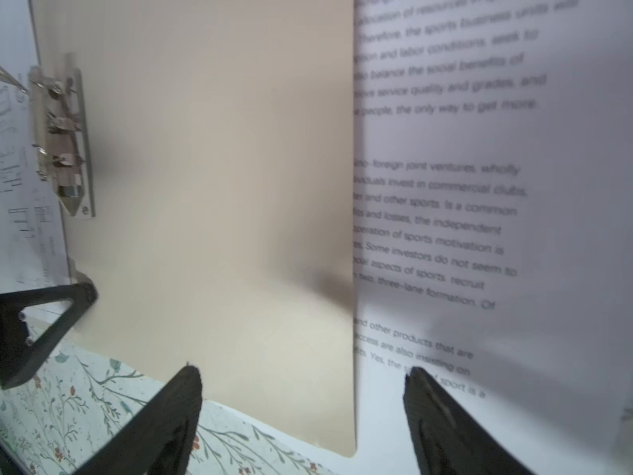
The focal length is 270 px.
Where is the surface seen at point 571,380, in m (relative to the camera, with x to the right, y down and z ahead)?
(0.083, 0.043, 0.092)

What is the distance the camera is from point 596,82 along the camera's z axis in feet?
0.262

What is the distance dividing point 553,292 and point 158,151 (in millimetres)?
194

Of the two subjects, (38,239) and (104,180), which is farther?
(38,239)

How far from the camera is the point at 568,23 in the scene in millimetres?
80

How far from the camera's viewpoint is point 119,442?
61 mm

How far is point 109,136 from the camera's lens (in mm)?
170

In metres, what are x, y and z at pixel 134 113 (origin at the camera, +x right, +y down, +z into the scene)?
(-0.113, -0.072, 0.157)

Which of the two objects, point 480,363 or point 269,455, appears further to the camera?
point 269,455

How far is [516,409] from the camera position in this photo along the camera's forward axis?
9.9cm

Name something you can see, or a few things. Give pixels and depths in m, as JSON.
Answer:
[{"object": "text sheet", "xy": [461, 206], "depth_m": 0.098}]

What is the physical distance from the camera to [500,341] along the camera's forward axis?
0.098 metres

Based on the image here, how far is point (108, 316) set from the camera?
20.1cm

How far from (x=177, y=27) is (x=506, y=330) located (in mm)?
199

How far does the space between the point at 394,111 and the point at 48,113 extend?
0.235 m

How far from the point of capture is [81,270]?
20.8 centimetres

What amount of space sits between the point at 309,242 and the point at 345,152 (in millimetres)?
40

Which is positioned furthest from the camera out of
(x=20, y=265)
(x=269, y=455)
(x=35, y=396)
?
(x=35, y=396)
